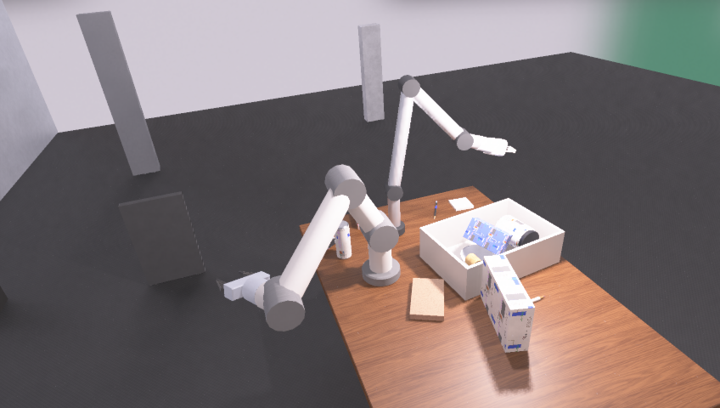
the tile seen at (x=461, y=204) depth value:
184 centimeters.
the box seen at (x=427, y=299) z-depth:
134 centimeters.
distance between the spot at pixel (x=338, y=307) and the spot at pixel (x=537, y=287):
62 centimeters.
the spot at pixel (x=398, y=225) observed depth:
168 centimeters.
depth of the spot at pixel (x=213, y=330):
218 centimeters.
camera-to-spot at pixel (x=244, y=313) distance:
227 centimeters.
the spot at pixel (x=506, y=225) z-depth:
151 centimeters.
